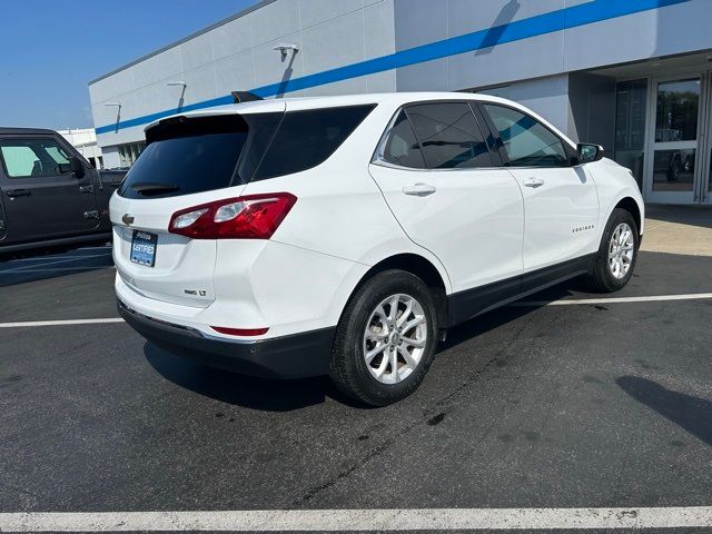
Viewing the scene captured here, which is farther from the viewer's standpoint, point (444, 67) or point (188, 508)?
point (444, 67)

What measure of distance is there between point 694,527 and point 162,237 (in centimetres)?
292

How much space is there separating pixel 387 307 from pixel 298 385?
957mm

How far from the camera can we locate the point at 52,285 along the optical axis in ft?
27.6

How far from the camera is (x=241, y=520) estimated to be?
8.28ft

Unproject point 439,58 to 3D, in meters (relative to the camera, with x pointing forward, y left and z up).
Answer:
(14.14, -2.12, 5.26)

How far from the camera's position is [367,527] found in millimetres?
2428

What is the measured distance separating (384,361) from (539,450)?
100 cm

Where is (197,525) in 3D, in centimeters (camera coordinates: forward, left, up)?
(250, 71, -115)

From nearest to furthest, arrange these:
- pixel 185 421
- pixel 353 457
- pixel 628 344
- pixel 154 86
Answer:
1. pixel 353 457
2. pixel 185 421
3. pixel 628 344
4. pixel 154 86

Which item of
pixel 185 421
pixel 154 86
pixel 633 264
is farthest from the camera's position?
pixel 154 86

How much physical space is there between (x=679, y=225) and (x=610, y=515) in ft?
29.4

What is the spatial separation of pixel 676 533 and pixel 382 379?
1662 millimetres

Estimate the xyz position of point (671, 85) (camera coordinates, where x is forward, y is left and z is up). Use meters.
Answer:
(12.33, -6.94, 4.00)

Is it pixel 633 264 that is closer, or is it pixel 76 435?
pixel 76 435

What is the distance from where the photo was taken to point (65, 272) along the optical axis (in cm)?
958

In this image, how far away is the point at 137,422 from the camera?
3.54m

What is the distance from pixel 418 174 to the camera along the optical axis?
11.5 feet

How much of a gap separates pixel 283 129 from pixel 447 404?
1.93m

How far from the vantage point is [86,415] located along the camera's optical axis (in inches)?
146

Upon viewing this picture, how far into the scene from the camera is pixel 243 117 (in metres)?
3.14

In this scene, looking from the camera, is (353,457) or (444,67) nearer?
(353,457)

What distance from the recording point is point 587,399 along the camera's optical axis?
3471mm
